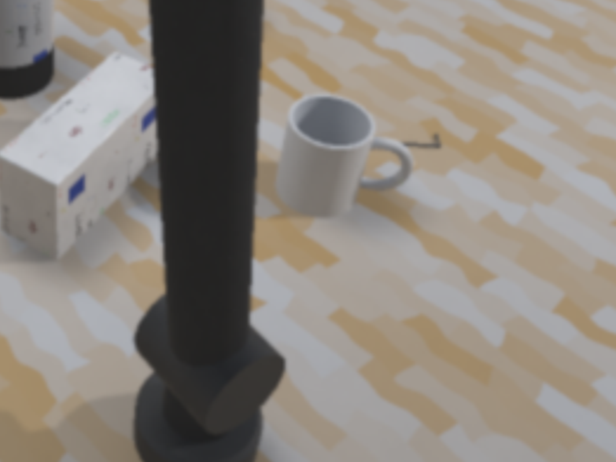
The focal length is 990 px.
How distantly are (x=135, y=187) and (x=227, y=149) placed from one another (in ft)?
1.347

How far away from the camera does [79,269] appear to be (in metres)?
0.778

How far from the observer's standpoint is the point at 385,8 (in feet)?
3.642

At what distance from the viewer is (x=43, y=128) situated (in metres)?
0.759

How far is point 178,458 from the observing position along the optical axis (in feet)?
2.118

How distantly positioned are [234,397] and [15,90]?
17.05 inches

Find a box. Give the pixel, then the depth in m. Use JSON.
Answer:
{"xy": [79, 156], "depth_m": 0.743}

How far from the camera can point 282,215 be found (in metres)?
0.861

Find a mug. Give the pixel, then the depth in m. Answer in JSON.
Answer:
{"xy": [331, 170], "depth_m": 0.829}

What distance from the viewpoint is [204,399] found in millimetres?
594

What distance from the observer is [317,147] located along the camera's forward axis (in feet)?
2.668

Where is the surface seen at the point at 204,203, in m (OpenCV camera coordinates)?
(-0.049, -0.012, 0.483)

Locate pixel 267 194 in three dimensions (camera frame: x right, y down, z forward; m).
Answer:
(-0.034, -0.031, 0.876)

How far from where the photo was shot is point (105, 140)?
76.4 centimetres
